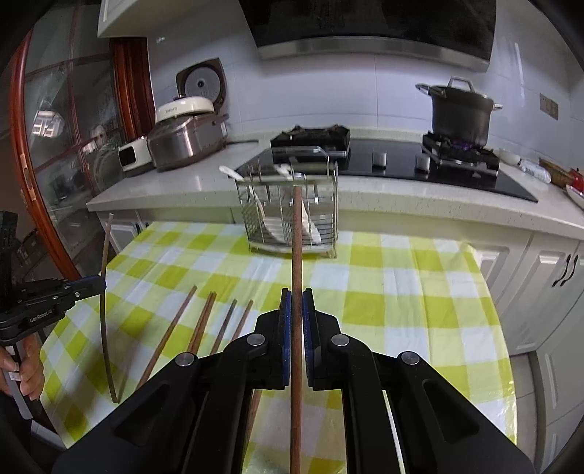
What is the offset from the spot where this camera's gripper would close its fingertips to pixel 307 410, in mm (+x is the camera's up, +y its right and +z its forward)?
(-140, 13, 56)

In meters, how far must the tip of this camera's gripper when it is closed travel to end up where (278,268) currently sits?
0.25

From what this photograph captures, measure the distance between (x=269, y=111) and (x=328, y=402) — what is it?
3.354 feet

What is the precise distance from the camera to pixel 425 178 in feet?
1.30

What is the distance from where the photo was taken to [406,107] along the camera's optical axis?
2.340ft

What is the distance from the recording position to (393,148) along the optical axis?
0.61 meters

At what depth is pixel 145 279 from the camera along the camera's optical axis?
0.38 metres

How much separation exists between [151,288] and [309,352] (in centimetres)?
40.0

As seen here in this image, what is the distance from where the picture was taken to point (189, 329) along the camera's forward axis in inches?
11.15

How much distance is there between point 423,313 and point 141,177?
104.6cm

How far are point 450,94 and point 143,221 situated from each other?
39.15 inches

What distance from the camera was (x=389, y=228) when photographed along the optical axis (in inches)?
16.28

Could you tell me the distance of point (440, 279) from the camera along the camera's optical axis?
1.015ft

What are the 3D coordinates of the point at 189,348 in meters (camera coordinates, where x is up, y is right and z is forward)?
(-0.143, -0.139, 0.253)

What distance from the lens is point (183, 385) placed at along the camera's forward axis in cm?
4.9

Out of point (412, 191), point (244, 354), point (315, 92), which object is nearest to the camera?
point (244, 354)

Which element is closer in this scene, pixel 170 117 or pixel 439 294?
pixel 439 294

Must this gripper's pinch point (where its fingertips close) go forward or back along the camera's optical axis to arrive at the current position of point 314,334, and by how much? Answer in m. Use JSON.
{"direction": "back", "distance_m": 0.051}

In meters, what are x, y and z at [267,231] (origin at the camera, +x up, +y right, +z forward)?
(0.016, -0.044, 0.377)

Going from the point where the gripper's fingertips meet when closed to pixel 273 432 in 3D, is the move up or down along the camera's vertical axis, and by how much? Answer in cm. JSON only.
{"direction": "down", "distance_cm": 15.7}

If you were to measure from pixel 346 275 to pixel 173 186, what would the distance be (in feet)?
1.63

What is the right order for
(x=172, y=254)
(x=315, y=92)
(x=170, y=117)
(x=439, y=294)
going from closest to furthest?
(x=439, y=294)
(x=172, y=254)
(x=170, y=117)
(x=315, y=92)

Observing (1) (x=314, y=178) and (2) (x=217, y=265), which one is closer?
(1) (x=314, y=178)

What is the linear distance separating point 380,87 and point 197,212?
818mm

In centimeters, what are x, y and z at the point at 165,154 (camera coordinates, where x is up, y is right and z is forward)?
(31.4, -46.2, 67.7)

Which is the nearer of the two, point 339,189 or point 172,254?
point 339,189

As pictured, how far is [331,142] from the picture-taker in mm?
548
